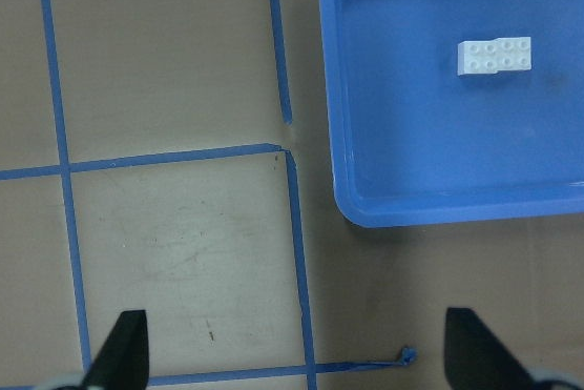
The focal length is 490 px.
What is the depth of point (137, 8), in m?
0.509
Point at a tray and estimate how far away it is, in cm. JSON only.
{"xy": [434, 145], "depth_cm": 50.1}
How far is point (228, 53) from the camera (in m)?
0.507
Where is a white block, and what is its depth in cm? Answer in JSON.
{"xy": [502, 54], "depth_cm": 47.4}
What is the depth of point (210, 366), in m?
0.522
